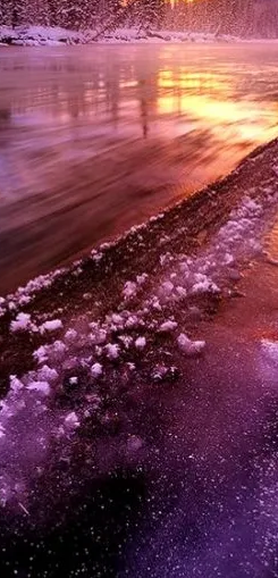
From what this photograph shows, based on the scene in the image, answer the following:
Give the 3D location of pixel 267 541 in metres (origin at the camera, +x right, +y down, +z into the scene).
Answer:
(0.50, 0.97, 2.08)

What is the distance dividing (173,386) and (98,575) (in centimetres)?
115

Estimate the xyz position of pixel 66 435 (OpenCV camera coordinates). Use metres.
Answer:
(-0.35, 0.71, 2.62)

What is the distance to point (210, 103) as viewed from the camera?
14691mm

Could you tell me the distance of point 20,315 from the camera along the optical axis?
3.57 m

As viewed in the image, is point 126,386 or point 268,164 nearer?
point 126,386

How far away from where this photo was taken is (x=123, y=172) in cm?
736

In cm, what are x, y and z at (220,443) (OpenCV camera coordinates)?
(40, 75, 257)

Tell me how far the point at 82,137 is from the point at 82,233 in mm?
5172

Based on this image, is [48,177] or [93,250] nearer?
[93,250]

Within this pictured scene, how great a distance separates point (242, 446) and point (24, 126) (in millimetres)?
9814

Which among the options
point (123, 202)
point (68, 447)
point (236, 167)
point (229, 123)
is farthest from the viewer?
point (229, 123)

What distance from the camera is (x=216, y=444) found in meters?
2.57

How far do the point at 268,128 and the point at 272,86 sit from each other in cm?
996

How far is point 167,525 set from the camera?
2.17 m

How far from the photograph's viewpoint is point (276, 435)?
103 inches

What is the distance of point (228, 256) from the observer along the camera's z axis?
4601mm

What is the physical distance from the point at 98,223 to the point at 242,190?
2148 mm

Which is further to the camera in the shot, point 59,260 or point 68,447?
point 59,260

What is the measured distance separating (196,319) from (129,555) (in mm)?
1857

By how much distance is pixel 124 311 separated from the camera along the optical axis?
3665 mm

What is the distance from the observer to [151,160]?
8047 mm

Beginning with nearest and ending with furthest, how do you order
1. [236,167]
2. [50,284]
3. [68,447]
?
[68,447]
[50,284]
[236,167]
